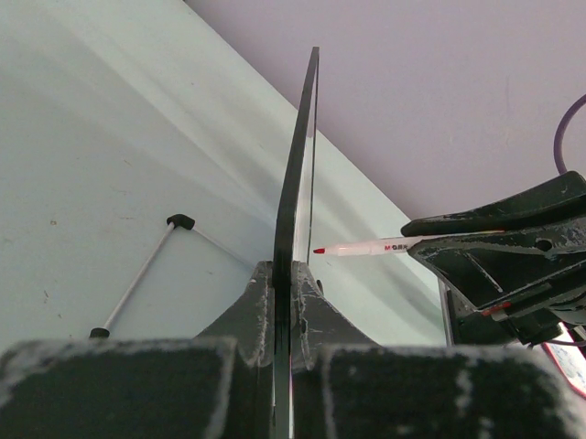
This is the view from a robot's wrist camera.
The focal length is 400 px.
Could you check which is nearer to the camera, the marker @ x=366, y=248 or the surface at x=580, y=305? -> marker @ x=366, y=248
Which one is less deep in the scene, the surface at x=145, y=371 or the surface at x=99, y=100? -> surface at x=145, y=371
How far from the camera would you say the surface at x=47, y=273 is? Measure in millimeters. Digits only. -> 247
